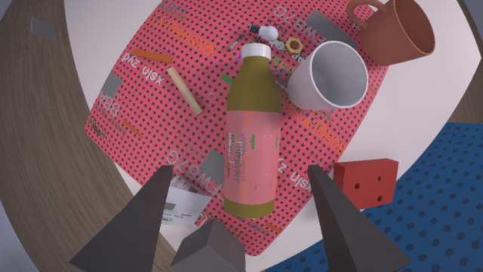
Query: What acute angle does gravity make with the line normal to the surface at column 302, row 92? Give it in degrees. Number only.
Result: 89
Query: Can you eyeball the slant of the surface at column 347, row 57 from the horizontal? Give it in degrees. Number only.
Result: 90
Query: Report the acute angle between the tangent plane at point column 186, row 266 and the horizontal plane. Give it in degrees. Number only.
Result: 0
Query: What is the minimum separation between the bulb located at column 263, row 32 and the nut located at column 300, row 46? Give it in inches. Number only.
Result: 0.5
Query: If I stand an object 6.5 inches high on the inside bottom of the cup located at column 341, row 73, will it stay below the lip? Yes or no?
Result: No.
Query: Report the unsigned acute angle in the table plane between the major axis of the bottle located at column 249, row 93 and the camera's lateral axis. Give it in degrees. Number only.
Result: 87
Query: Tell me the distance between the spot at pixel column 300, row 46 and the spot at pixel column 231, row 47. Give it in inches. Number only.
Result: 3.2
